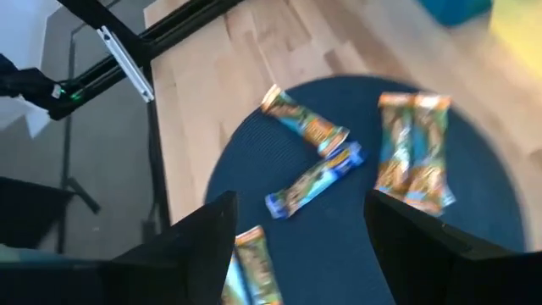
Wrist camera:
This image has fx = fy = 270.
the teal bin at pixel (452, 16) forward offset from the gripper tips along the gripper's axis:
11.4 inches.
sideways and up-down fingertip shift to the teal bin:
Right: 8.4 inches, up: 3.8 inches.
